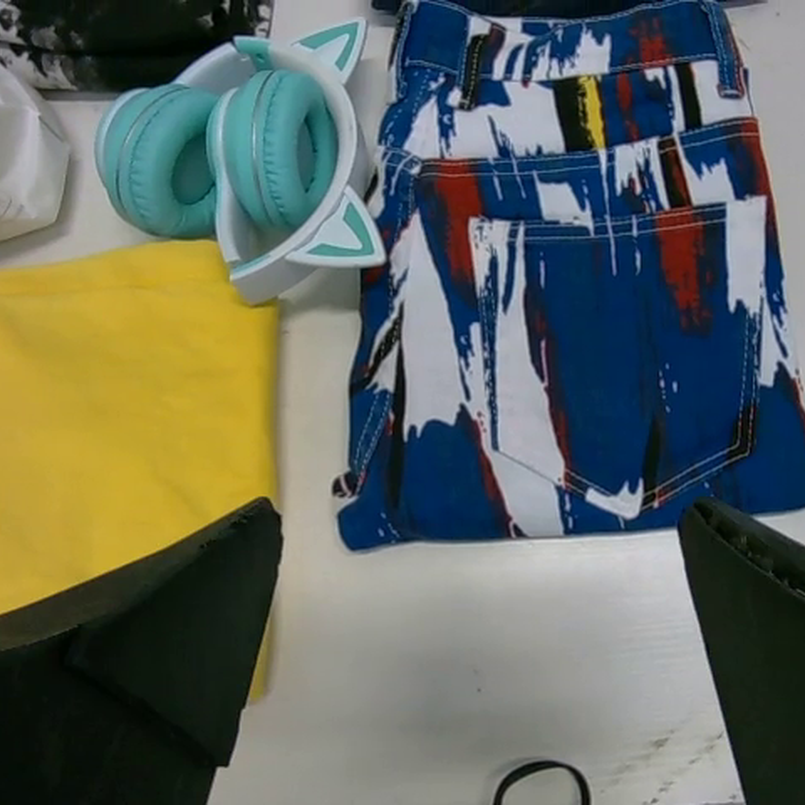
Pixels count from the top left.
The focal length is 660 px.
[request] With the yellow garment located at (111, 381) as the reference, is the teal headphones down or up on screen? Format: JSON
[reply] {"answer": "up"}
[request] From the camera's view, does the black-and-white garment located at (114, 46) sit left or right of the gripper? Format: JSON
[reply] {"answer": "left"}
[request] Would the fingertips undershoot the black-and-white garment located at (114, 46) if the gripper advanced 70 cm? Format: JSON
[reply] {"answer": false}
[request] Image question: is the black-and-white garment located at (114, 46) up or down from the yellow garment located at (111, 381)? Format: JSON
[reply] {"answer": "up"}
